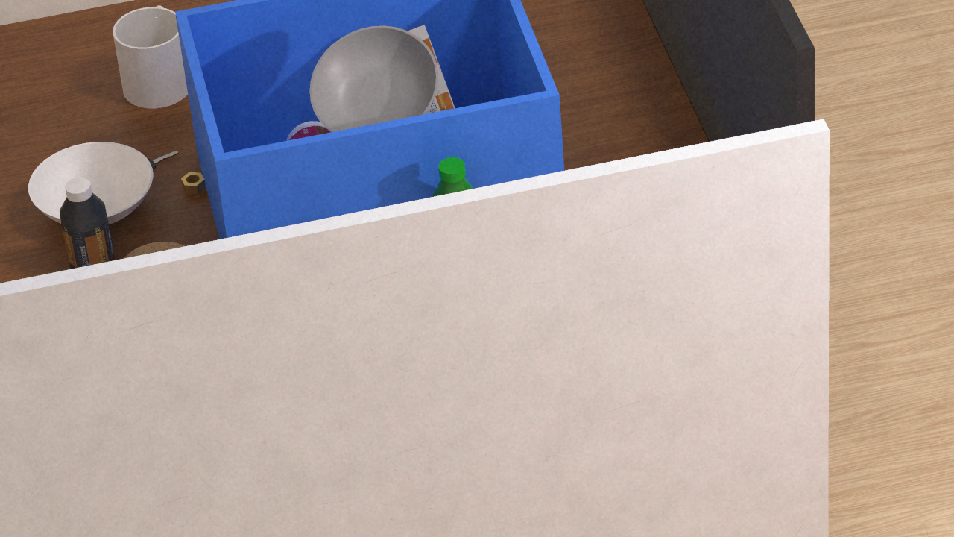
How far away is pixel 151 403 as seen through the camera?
11.346 ft

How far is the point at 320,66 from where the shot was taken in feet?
12.523

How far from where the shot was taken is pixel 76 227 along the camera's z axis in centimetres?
381.9

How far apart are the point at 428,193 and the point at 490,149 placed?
9.0 centimetres

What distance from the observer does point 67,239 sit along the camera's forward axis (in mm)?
3842

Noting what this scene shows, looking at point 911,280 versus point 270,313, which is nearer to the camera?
point 270,313

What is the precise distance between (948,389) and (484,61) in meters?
0.975

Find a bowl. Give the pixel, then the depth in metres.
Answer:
[373,78], 3.831 metres

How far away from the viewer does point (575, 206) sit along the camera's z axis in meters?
3.421

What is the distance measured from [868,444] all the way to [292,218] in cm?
113.4

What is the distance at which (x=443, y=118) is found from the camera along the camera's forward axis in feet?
12.147

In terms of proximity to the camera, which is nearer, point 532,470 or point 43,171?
point 532,470

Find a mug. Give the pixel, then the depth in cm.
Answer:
(150, 57), 406.5 cm

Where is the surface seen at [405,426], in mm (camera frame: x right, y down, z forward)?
(-79, 173, 3563)

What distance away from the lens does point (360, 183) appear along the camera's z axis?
12.255 ft

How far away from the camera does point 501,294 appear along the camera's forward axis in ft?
11.400

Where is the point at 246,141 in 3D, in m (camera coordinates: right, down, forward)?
(-0.285, -0.157, 4.024)

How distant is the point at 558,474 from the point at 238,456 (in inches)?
14.75

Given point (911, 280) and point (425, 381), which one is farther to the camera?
point (911, 280)
